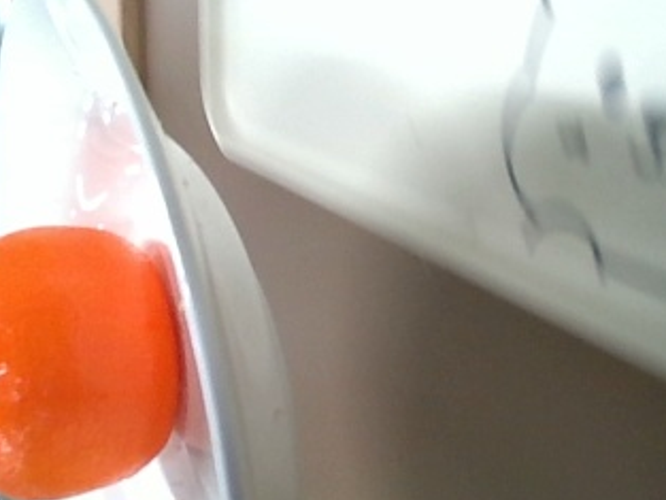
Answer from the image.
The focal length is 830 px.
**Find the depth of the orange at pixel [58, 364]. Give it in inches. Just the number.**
7.5

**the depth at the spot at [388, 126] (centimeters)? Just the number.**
29.5

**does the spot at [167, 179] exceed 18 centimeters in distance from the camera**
No

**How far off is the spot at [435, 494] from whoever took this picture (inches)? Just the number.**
11.6

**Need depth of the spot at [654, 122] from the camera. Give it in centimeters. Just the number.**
18.9

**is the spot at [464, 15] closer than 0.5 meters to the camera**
Yes

